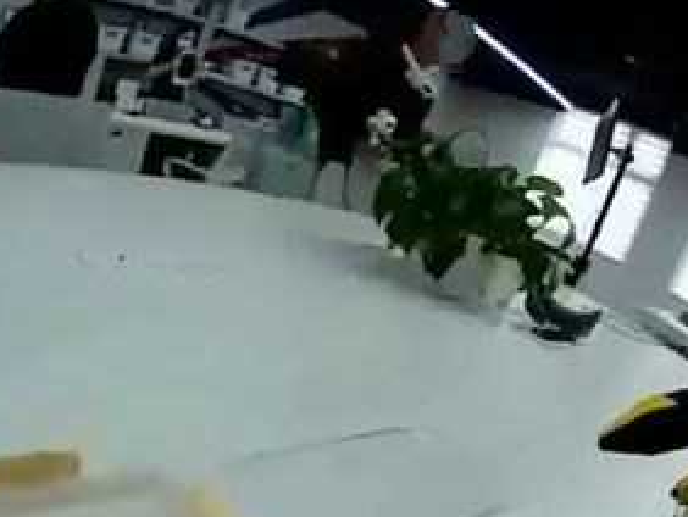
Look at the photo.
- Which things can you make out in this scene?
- There's a leafy plant in a pale pot, a dark rounded object beside it, a dark pole with a flat panel, a large white surface, shelves with white containers, dark figures in the back, bright windows, and black and yellow parts at the right edge.
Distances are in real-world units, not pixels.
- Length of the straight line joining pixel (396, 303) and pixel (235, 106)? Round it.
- Taking depth into account, pixel (396, 303) and pixel (235, 106) are 541 centimeters apart.
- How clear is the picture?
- Blurry and low-resolution, with dark shadows and bright windows.
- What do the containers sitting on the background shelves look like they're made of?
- They look like white plastic, though they're too blurry to be certain.
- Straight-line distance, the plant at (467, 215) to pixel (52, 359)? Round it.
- The vector from the plant at (467, 215) to pixel (52, 359) has a length of 68 centimeters.
